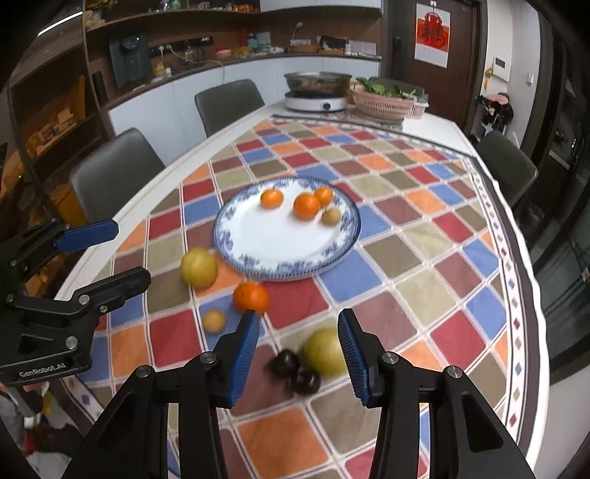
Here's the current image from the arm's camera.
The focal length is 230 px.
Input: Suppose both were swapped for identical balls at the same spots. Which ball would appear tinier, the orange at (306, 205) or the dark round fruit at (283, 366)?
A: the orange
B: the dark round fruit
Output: A
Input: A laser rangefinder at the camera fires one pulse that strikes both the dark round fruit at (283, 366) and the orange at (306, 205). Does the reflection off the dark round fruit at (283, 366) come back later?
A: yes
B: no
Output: B
